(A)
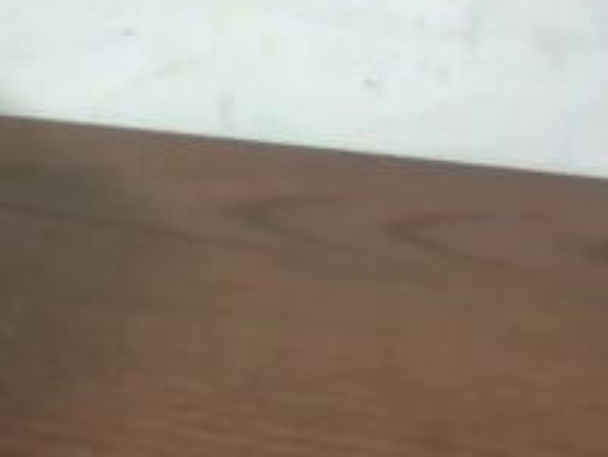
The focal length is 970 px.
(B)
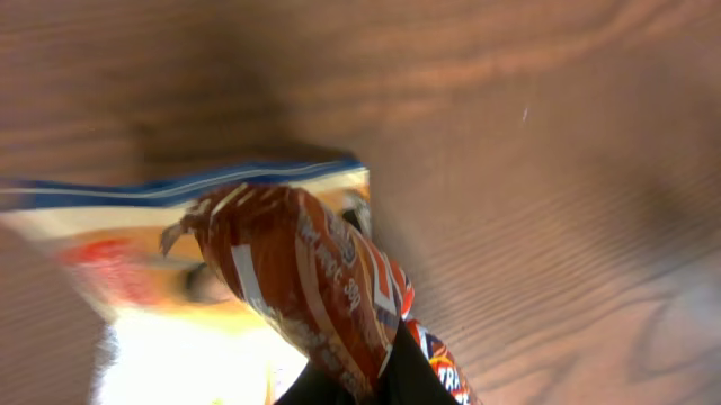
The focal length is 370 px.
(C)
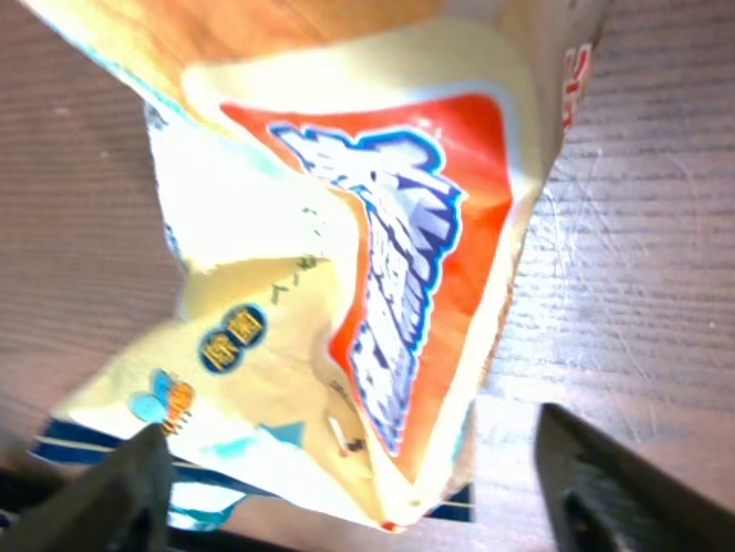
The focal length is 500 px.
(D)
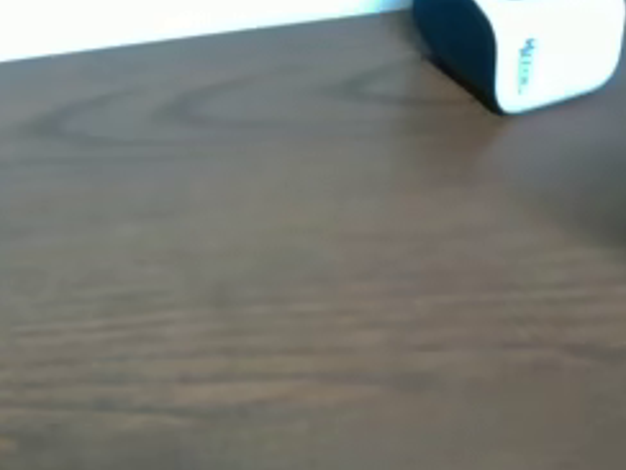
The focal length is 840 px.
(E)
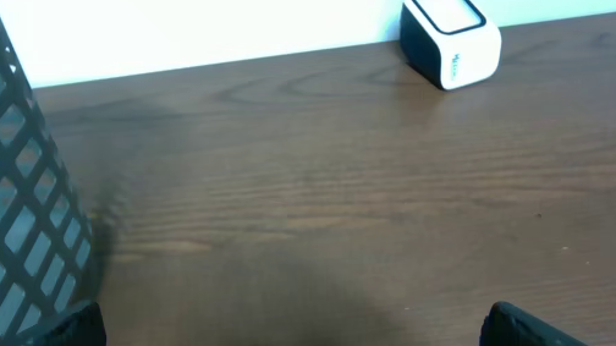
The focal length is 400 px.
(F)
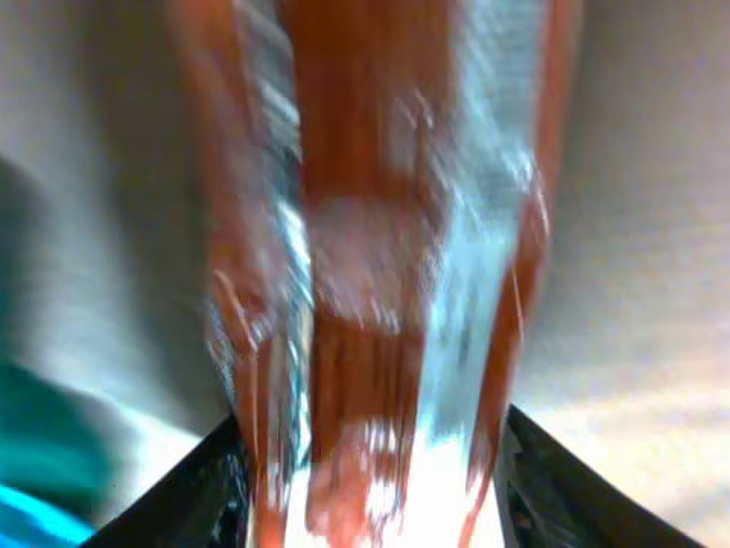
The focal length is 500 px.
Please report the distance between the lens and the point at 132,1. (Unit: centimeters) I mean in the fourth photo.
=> Somewhere near 57.5 cm.
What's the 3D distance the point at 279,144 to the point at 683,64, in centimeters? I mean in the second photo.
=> roughly 27.3 cm
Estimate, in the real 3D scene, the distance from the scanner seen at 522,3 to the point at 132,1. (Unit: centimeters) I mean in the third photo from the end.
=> ~25.5 cm
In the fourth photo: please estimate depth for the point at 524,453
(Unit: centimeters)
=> I'd say 33.7 cm.
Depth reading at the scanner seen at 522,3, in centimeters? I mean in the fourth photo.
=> 48.5 cm, roughly.
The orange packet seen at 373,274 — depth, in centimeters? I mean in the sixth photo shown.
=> About 7.9 cm.
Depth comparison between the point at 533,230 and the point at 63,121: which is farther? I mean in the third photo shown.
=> Farther: the point at 63,121
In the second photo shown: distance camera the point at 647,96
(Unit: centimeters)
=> Roughly 23.8 cm from the viewpoint.
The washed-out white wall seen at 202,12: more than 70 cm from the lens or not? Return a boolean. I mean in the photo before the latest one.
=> False
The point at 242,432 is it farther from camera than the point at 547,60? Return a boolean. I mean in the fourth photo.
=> False
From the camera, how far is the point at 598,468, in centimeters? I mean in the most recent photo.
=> Depth: 10.9 cm.
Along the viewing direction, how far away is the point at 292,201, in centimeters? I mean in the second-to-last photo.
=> Its depth is about 37.9 cm.
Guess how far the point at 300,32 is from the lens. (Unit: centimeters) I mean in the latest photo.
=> That's 6.4 cm.
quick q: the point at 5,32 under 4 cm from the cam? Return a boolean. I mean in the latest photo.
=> False
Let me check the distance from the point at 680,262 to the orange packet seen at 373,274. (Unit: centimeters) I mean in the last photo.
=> Best guess: 5.4 cm.
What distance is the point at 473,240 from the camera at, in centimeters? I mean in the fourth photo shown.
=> About 43.6 cm.
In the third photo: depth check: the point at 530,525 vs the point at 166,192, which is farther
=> My answer is the point at 530,525.
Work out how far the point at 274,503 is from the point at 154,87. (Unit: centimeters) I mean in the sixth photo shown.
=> That's roughly 7.2 cm.
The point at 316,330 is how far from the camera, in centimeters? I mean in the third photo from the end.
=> It's 38.4 cm away.
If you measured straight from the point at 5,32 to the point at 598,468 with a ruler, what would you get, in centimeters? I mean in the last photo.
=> ~13.2 cm
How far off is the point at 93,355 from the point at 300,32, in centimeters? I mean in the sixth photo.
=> Approximately 6.4 cm.
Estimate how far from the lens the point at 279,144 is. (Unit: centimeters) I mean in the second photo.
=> Roughly 18.4 cm.
